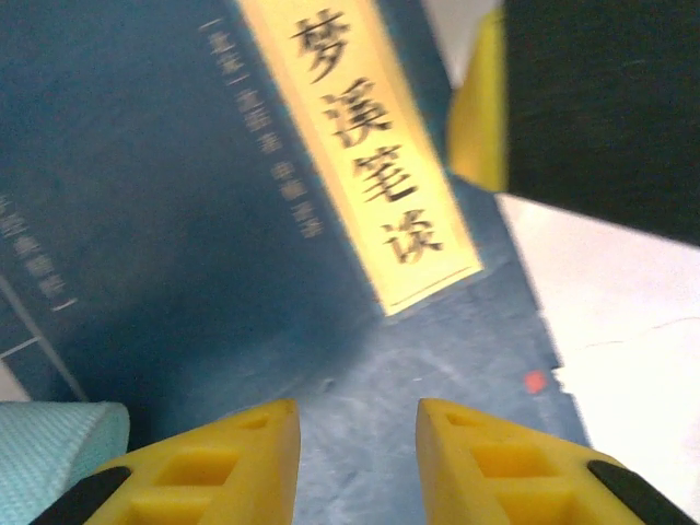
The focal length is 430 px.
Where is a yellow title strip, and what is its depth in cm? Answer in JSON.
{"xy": [362, 142], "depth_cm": 11.3}
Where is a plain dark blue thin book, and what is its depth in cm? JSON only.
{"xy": [164, 218], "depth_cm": 10.4}
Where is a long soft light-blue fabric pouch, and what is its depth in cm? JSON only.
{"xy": [44, 450], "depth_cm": 8.0}
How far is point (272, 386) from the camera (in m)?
0.117
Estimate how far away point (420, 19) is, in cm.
11.3
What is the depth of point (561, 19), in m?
0.067
